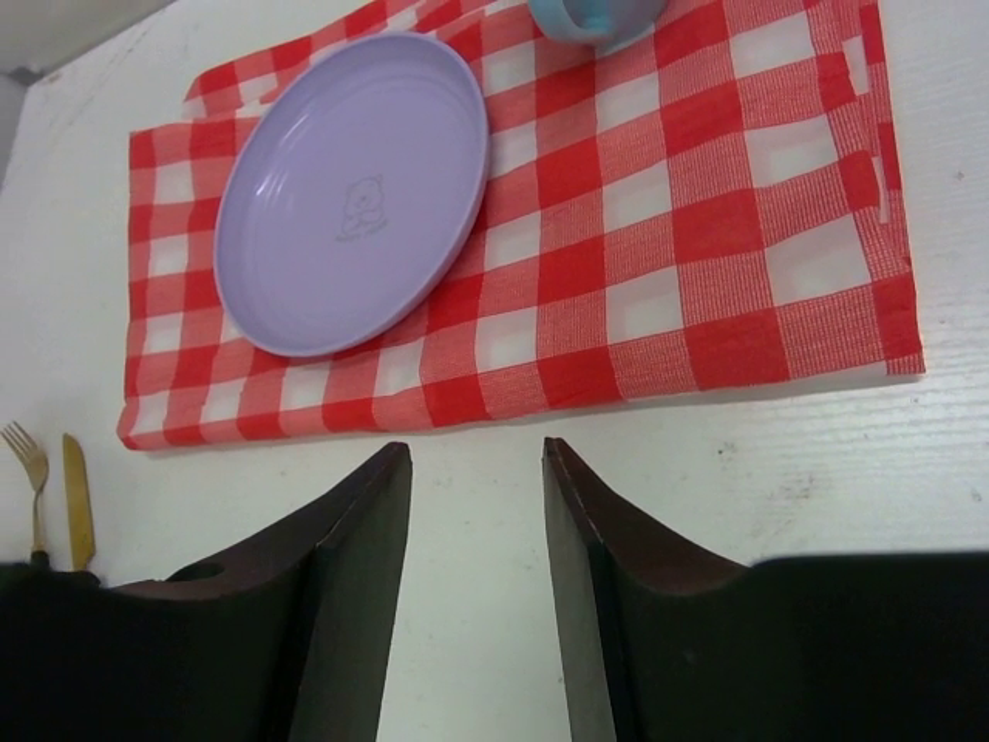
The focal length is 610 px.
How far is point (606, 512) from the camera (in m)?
0.10
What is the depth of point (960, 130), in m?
0.23
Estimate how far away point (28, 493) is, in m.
0.48
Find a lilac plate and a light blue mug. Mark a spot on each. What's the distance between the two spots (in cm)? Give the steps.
Lilac plate: pixel (351, 200), depth ≈ 36.6 cm
Light blue mug: pixel (606, 23), depth ≈ 28.6 cm
Offset in the image plane ≈ 15.2 cm
Depth offset = 36.6 − 28.6 = 8.0 cm
Distance = √(offset in the image plane² + depth offset²) = √(15.2² + 8.0²) = 17.2 cm
